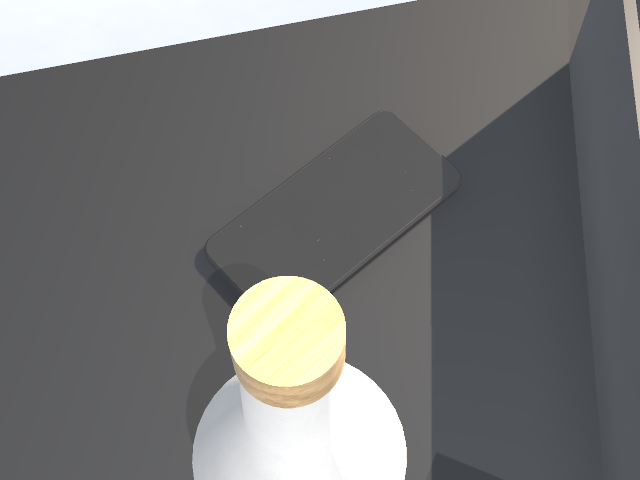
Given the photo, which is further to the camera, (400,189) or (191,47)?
(191,47)

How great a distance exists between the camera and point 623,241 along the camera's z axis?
0.510 meters

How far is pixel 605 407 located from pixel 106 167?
1.089ft

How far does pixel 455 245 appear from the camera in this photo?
23.50 inches

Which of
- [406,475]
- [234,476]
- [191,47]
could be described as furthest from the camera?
[191,47]

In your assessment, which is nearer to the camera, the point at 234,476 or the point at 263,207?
the point at 234,476

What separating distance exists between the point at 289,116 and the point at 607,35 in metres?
0.203

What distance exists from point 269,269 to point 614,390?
204mm

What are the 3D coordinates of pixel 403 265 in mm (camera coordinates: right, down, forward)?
(50, 15, 591)

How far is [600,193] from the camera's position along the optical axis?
56.2cm

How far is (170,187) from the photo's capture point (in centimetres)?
61.8

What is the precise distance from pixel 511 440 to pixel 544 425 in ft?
0.068

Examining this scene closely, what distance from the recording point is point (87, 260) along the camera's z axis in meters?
0.595

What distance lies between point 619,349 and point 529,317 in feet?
0.241

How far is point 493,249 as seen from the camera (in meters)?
0.595

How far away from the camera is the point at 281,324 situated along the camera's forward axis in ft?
0.817

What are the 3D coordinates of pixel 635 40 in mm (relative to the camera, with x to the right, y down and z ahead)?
(165, -104, 517)

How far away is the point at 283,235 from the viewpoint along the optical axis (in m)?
0.592

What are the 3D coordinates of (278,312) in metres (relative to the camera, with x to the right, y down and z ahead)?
(-0.011, 0.018, 0.250)

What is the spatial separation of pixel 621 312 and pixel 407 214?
0.476 ft

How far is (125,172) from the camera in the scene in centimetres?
62.3

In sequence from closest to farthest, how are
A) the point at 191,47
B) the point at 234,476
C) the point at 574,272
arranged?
the point at 234,476 → the point at 574,272 → the point at 191,47

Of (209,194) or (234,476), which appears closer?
(234,476)
